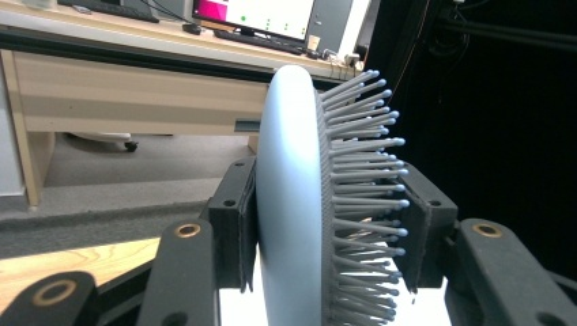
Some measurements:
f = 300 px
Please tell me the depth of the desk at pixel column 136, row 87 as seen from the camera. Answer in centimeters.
That's 114.1 cm.
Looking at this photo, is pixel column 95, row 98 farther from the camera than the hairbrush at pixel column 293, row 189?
Yes.
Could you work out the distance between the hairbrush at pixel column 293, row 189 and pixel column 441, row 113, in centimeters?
Around 140.6 cm.
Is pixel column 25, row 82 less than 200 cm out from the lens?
Yes.
